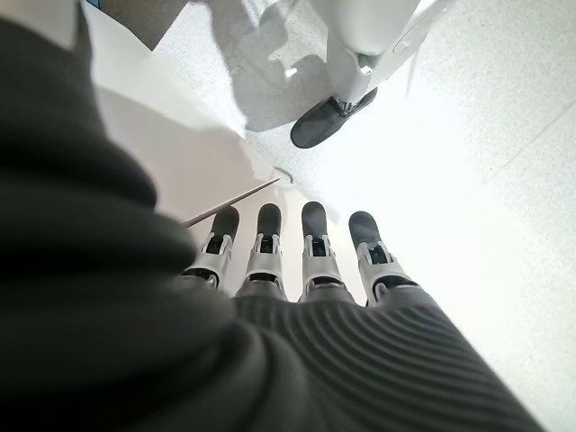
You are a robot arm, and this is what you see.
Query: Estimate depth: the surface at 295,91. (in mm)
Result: 530
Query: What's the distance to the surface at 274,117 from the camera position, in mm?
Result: 546
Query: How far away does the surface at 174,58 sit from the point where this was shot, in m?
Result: 0.563
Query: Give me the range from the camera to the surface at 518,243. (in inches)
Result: 19.8
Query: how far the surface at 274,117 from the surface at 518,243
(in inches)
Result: 20.8
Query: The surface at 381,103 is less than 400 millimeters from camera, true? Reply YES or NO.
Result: NO.
